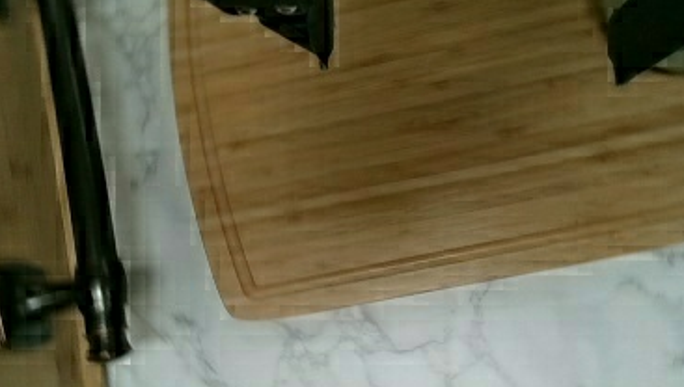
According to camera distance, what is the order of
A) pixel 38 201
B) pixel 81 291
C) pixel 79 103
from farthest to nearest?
pixel 38 201, pixel 79 103, pixel 81 291

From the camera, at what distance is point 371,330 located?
1.290 feet

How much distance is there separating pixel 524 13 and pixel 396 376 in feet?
0.889

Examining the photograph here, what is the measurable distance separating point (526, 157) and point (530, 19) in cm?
10.2

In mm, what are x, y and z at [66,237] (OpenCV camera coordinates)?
(-187, 30, 397)

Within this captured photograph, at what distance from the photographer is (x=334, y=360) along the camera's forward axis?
15.43 inches

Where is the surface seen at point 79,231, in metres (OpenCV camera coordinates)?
(-0.148, 0.021, 0.330)

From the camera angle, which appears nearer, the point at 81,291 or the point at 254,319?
the point at 81,291

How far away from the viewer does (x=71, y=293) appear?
32.4 cm

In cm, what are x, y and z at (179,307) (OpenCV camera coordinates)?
(-11.3, 8.0, 40.7)

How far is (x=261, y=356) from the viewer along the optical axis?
15.60 inches

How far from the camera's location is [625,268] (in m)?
0.389

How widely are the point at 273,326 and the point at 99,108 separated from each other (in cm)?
21.1

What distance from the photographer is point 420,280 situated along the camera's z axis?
15.08 inches

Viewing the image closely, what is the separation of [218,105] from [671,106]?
317mm

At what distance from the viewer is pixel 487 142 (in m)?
0.396

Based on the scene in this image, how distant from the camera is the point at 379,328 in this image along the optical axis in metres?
0.393

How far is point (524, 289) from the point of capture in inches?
15.36

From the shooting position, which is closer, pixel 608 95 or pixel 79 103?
pixel 79 103

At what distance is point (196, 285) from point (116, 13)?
225 mm

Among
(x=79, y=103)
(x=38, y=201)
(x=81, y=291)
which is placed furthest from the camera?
(x=38, y=201)

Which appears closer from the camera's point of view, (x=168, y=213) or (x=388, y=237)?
(x=388, y=237)

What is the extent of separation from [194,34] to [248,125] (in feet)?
0.271
